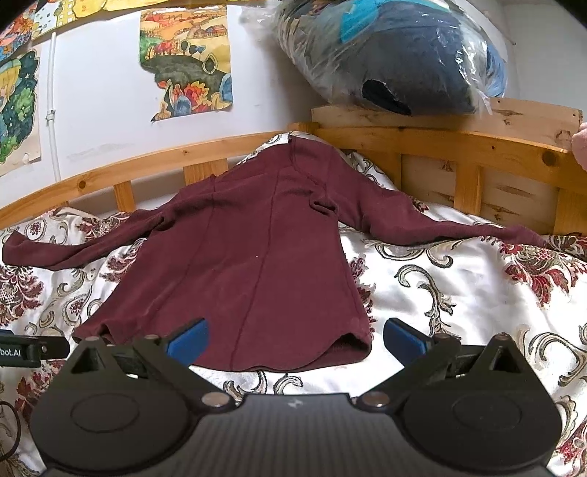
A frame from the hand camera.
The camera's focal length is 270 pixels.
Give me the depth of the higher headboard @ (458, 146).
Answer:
about 33.9 cm
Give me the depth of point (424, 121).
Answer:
about 39.1 cm
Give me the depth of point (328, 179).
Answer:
about 50.4 cm
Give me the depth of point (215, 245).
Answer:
about 41.8 cm
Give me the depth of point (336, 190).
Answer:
about 48.8 cm
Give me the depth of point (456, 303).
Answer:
about 21.0 cm
